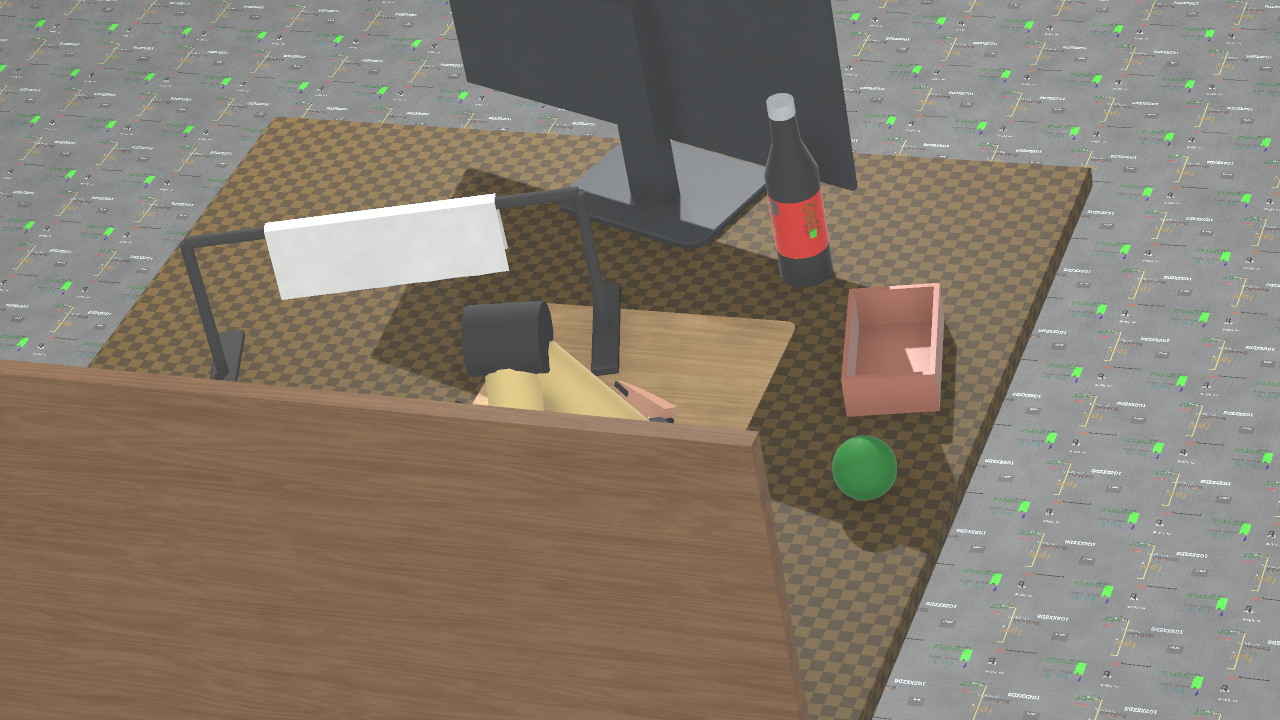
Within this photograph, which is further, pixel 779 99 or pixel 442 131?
pixel 442 131

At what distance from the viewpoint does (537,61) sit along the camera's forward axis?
12.880 ft

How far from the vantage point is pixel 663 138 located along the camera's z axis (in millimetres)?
3843

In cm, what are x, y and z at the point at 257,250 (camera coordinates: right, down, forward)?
(-45.7, -13.1, 396.6)

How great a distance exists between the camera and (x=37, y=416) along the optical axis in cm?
304.0

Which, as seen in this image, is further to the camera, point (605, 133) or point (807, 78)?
point (605, 133)

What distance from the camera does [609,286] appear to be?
3.766 m

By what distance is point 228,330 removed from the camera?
3841mm

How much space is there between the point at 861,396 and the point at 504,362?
1.809 ft

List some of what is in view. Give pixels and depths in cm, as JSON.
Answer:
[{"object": "monitor", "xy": [670, 94], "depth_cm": 381.1}, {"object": "bottle", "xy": [795, 200], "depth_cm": 365.7}]

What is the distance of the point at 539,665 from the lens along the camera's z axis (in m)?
3.017

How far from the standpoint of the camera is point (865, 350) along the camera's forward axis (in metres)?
3.611

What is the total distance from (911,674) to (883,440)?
1.012 metres

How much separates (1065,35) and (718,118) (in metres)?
1.988

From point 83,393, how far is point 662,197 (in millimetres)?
1053

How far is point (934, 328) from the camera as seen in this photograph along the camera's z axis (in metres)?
3.545

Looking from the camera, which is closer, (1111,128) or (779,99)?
(779,99)

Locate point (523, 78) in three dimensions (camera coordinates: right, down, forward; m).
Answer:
(-0.139, -0.336, 3.960)
